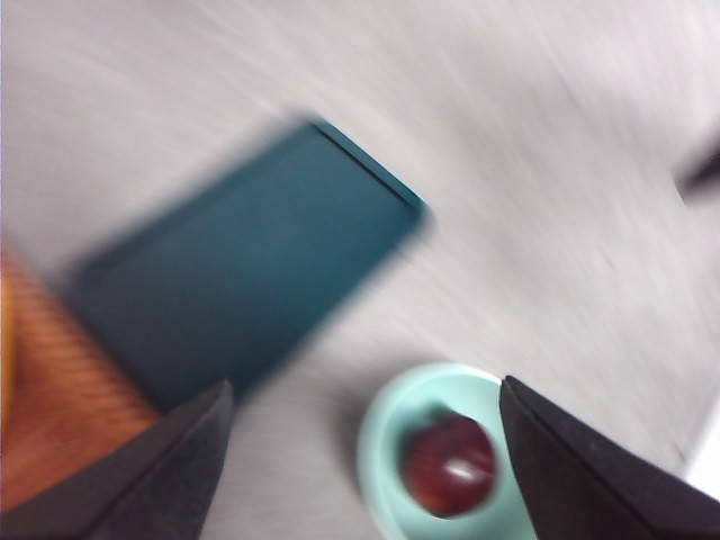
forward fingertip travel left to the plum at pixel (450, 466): 14.1cm
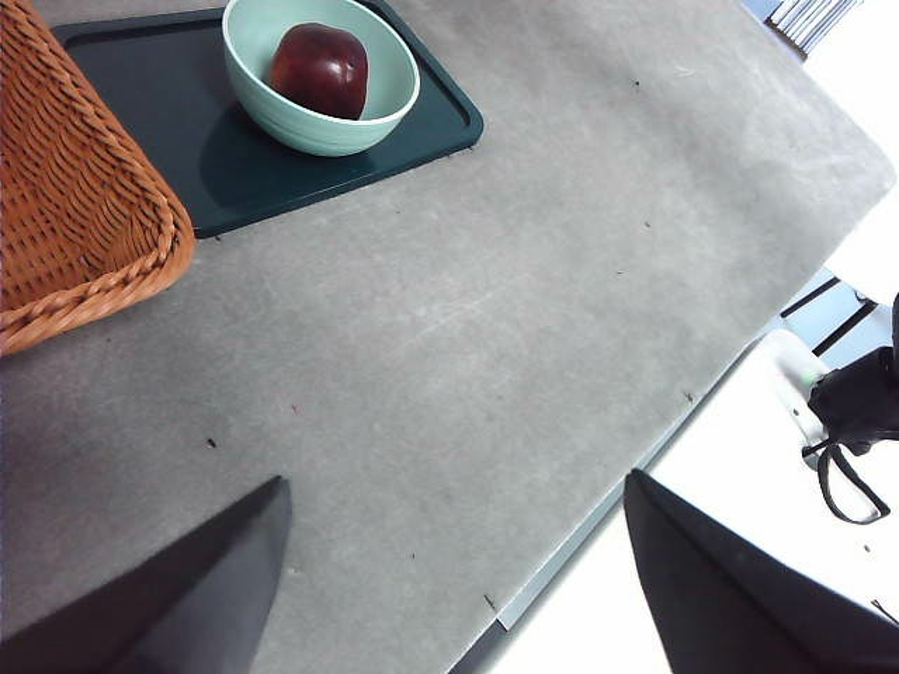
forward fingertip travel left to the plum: 31.1cm
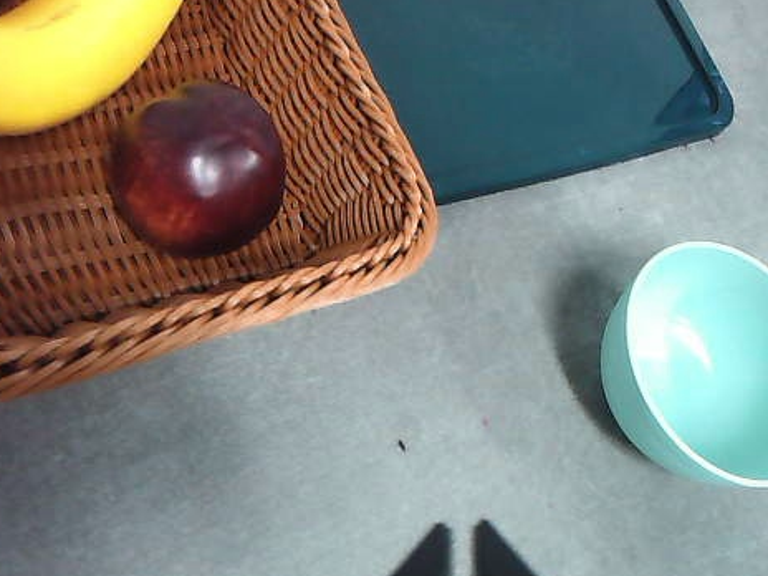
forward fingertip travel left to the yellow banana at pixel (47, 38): 18.9cm
